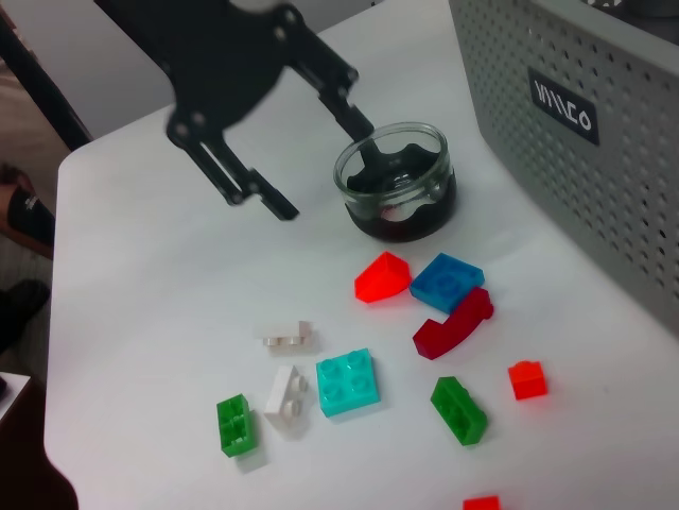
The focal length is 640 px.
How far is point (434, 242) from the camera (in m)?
0.423
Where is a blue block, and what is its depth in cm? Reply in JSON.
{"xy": [347, 387], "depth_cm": 35.2}
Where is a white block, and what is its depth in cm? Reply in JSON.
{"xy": [283, 404], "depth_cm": 35.2}
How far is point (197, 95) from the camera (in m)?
0.340
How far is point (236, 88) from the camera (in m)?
0.345
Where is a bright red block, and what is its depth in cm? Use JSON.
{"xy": [528, 383], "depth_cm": 31.5}
